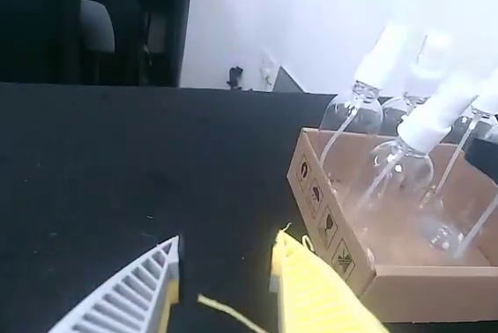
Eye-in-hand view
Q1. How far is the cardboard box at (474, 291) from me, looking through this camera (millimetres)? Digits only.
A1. 254

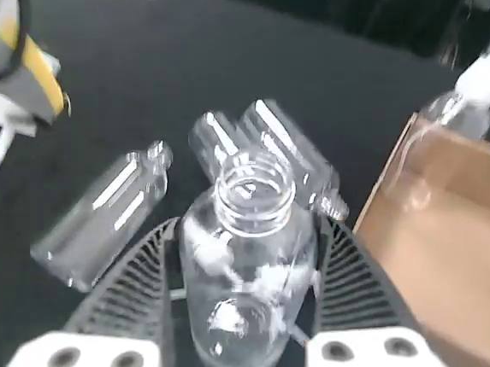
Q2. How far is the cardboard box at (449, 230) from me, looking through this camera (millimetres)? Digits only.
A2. 280

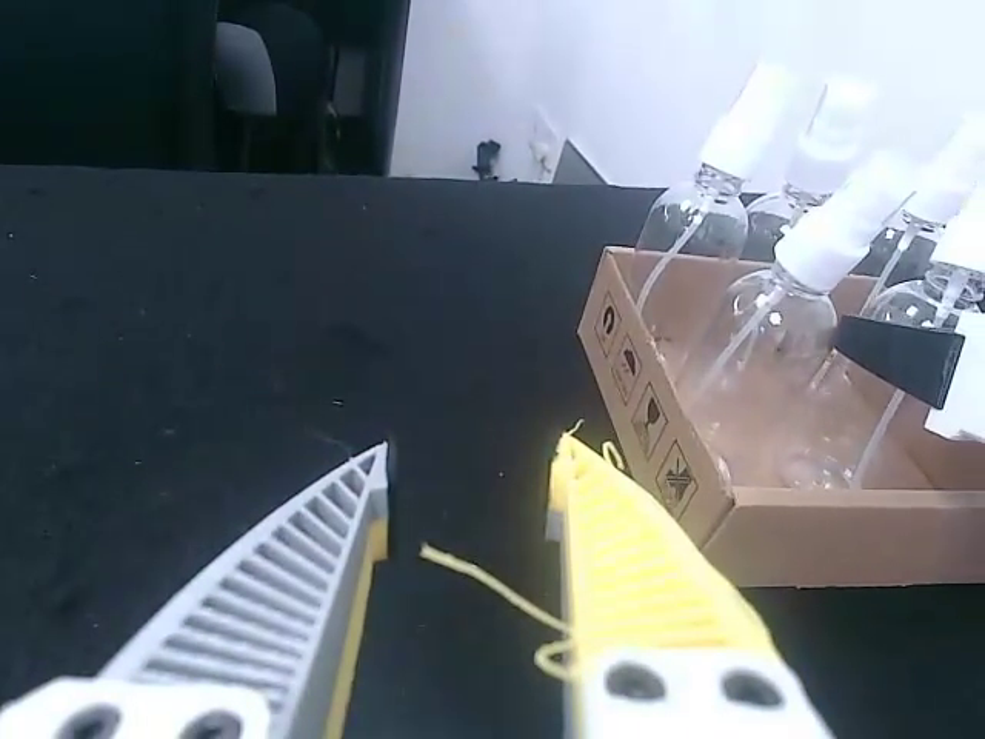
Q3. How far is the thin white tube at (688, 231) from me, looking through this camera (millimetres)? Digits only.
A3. 289

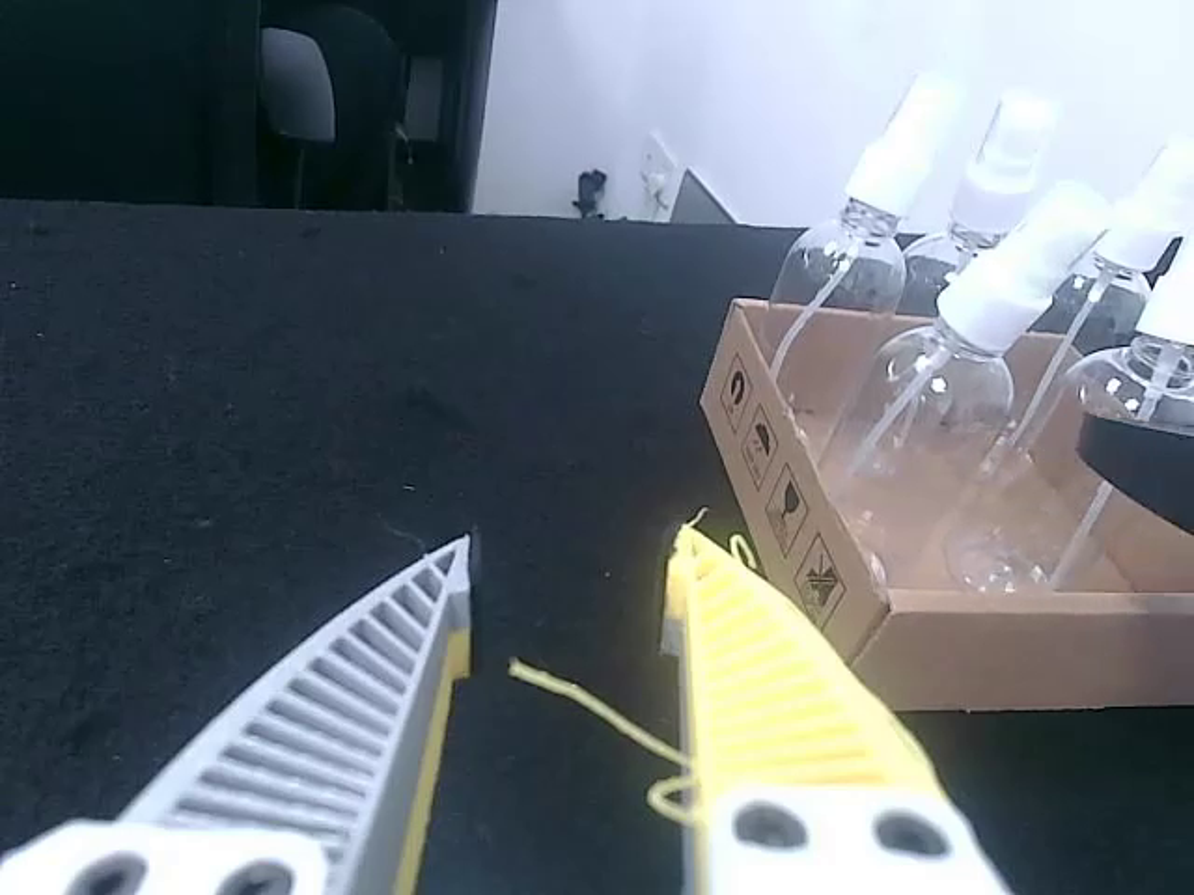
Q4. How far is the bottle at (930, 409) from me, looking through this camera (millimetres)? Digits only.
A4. 256

